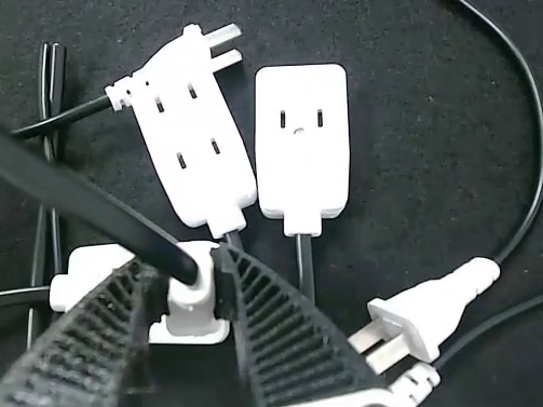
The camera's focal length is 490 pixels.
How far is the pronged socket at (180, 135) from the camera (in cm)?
17.3
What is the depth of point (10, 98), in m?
0.194
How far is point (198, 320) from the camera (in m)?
0.125
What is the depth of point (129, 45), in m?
0.196
